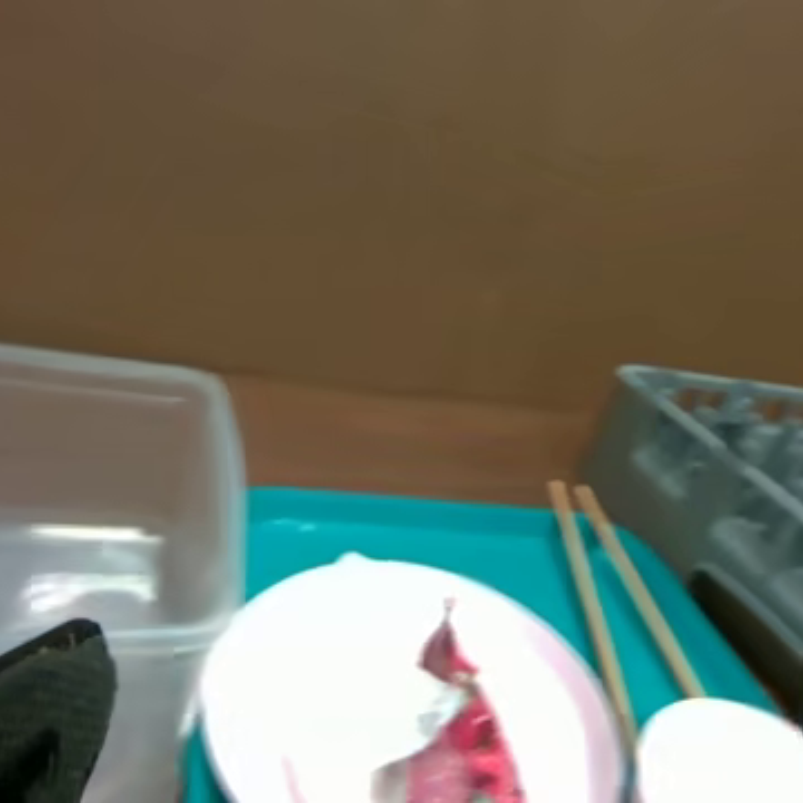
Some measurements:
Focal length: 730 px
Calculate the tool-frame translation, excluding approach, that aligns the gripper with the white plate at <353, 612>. 6 centimetres left and 19 centimetres down
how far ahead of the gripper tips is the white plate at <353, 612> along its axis ~21 centimetres
